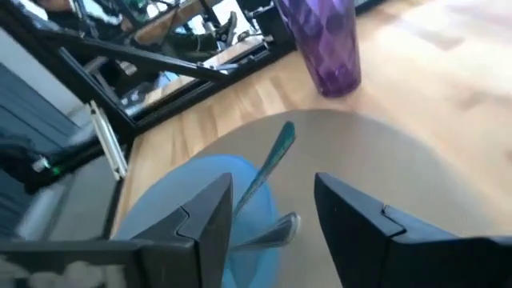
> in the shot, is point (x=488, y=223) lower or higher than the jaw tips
lower
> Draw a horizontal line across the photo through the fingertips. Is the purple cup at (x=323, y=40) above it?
yes
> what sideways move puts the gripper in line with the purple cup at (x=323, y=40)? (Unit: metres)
right by 0.070 metres
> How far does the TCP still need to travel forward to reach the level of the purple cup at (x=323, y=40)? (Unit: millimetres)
~229 millimetres
